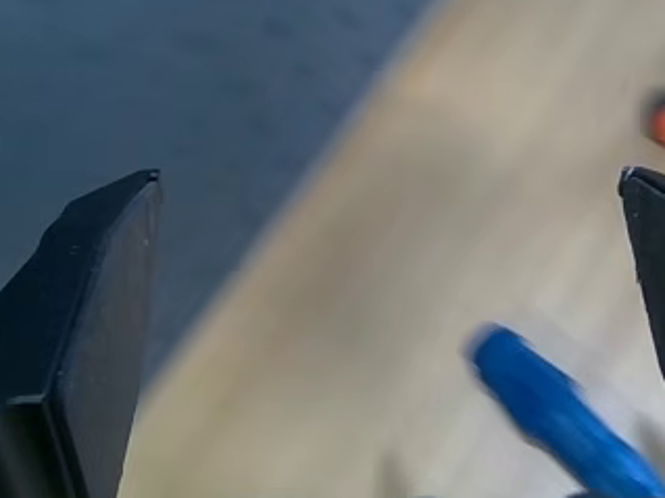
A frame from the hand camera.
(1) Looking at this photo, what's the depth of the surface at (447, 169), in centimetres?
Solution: ~28.9 centimetres
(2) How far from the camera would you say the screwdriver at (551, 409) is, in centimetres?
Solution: ~23.3 centimetres
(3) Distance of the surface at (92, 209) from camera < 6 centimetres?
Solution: no
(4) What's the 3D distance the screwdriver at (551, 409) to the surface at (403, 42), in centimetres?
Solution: ~14.4 centimetres
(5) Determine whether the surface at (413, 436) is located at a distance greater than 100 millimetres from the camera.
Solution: yes
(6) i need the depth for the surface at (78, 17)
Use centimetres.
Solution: ~18.6 centimetres
